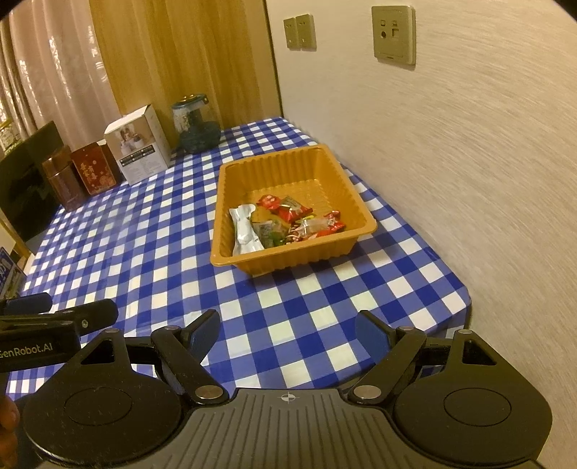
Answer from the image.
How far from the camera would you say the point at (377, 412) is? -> The point at (377, 412) sits 4.9 centimeters from the camera.
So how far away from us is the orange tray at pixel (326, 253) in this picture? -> The image puts the orange tray at pixel (326, 253) at a depth of 35.7 centimeters.
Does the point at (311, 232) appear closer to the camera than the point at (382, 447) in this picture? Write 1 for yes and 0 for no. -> 0
